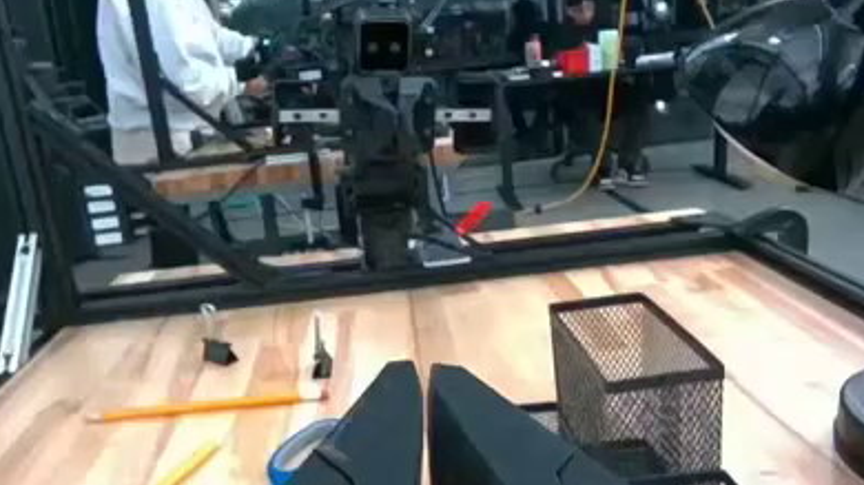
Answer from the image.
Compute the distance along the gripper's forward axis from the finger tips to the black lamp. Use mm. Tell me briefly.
About 320 mm.
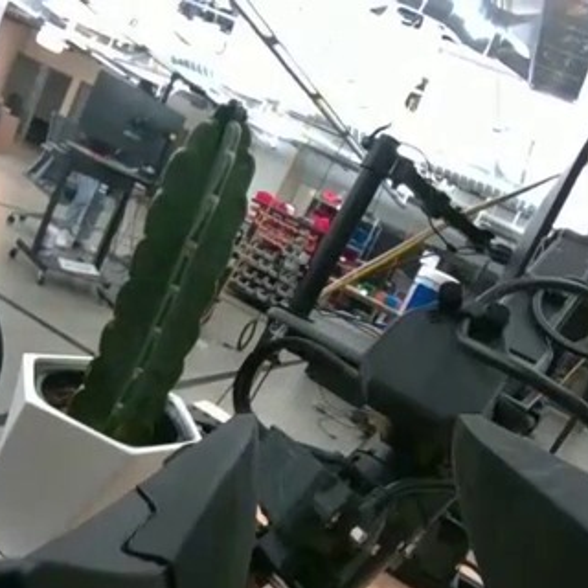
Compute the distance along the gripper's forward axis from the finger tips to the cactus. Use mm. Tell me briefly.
About 283 mm.
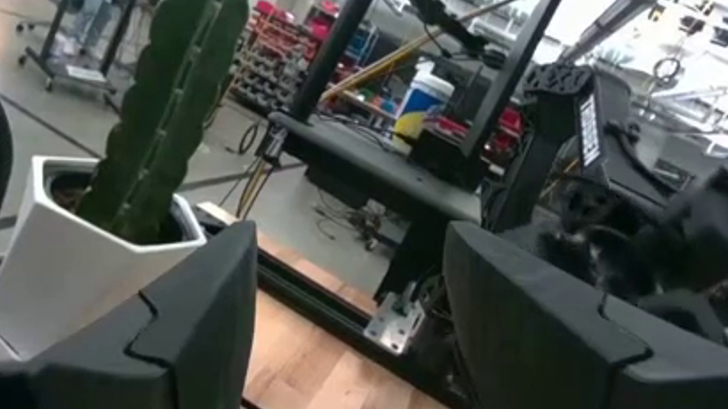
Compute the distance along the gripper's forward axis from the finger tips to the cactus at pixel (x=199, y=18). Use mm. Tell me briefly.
About 294 mm.
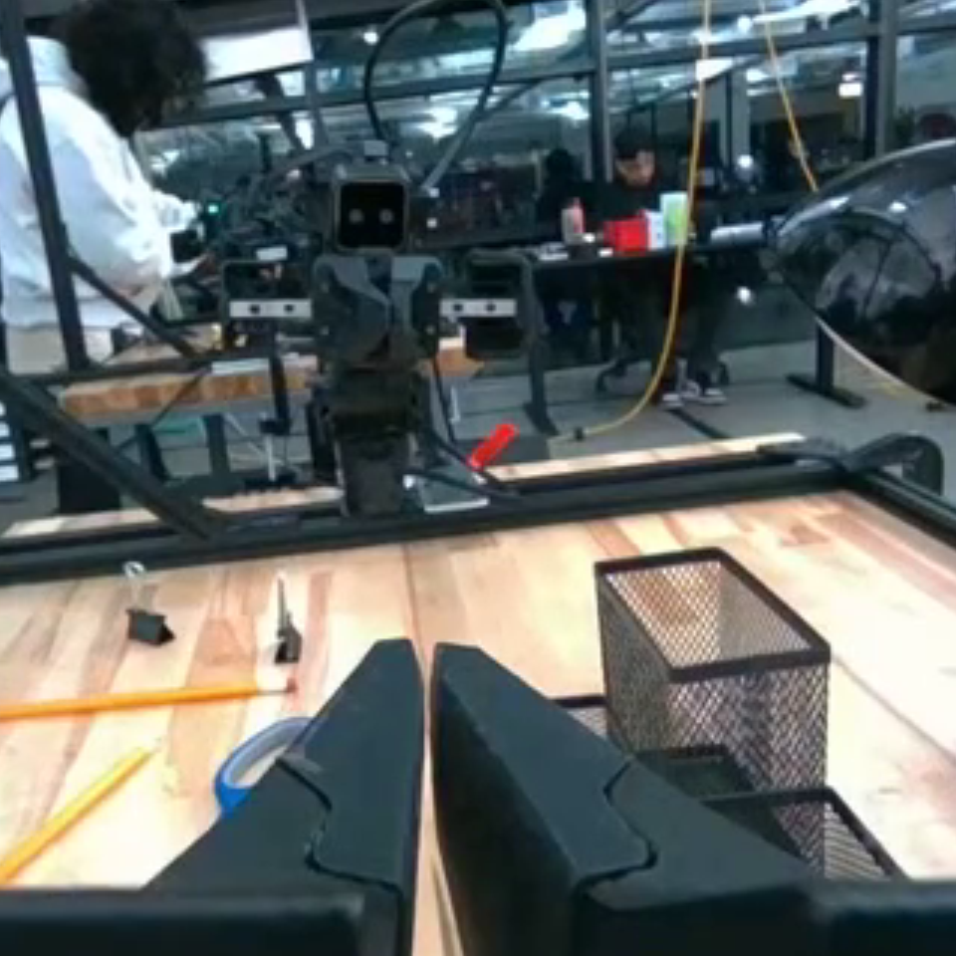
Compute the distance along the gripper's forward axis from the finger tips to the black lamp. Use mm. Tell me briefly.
About 320 mm.
